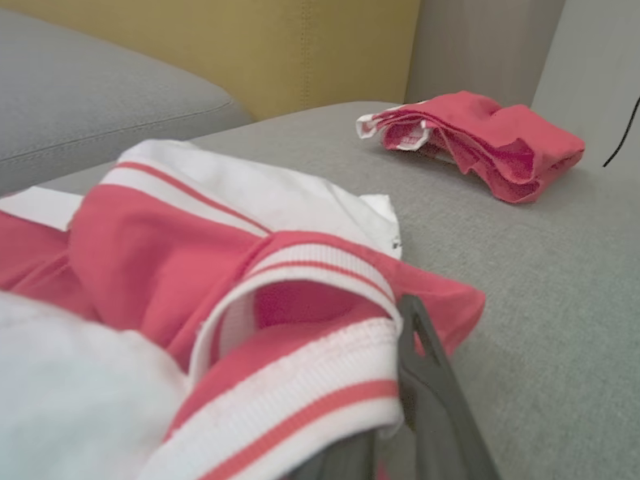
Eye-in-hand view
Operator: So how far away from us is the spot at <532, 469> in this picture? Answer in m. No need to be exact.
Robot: Approx. 0.12 m.
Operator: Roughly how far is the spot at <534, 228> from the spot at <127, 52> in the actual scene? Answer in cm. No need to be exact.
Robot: Approx. 65 cm.
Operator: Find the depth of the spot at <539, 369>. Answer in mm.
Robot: Approx. 152 mm.
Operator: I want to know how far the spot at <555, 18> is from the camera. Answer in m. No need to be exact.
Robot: Approx. 0.75 m.
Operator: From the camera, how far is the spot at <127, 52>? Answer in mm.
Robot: Approx. 663 mm.
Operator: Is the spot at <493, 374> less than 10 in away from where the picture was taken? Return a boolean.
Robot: True
